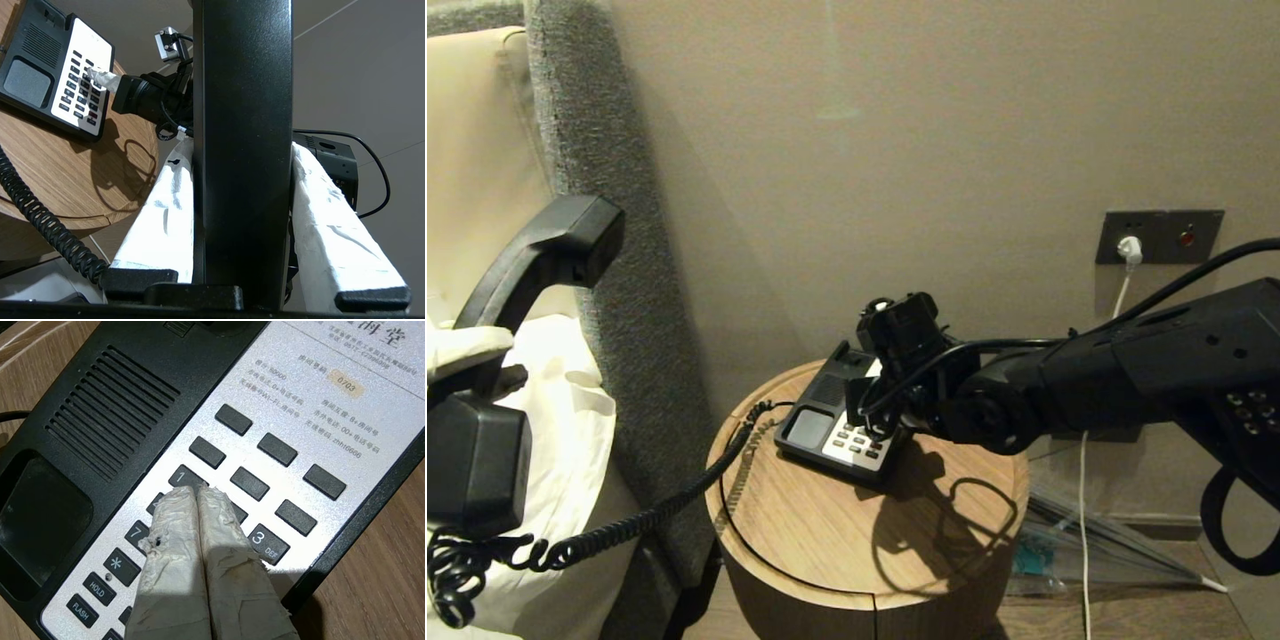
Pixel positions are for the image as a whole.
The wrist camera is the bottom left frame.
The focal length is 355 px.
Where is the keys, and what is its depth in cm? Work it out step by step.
Pixel: (251, 484)
Edge pixels: (234, 472), (264, 494)
Span in pixels = sqrt((264 - 234)^2 + (494 - 472)^2) = 37 px
True span: about 1.5 cm
Distance from the camera = focal length * true span / span in pixels = 355 * 1.5 / 37 = 14.4 cm
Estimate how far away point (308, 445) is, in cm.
13.8
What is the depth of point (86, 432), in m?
0.162
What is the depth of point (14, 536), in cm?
18.1
